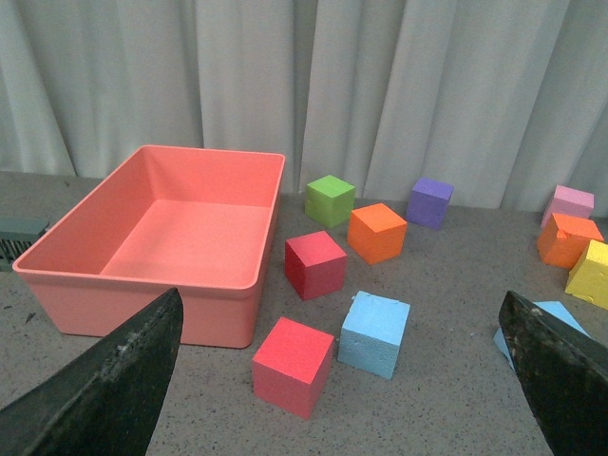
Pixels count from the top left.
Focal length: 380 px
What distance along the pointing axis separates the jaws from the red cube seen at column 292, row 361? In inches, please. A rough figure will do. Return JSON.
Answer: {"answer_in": 6}
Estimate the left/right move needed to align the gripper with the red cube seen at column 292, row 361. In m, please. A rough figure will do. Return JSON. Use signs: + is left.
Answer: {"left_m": 0.02}
